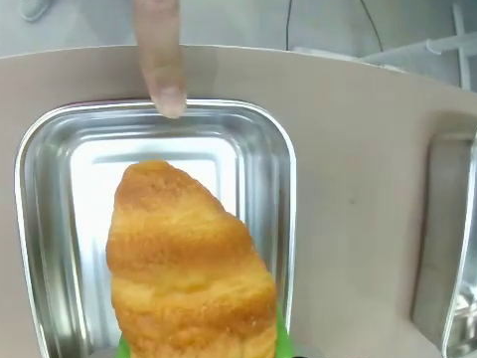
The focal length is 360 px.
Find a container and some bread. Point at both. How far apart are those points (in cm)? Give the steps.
Container: at (48, 270), depth ≈ 16.9 cm
Bread: at (193, 298), depth ≈ 9.8 cm
Offset in the image plane ≈ 7.1 cm
Depth offset = 16.9 - 9.8 = 7.1 cm
Straight-line distance = √(offset in the image plane² + depth offset²) = √(7.1² + 7.1²) = 10.0 cm
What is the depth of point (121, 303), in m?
0.104
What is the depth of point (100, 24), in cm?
96.0
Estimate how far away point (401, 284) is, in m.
0.250
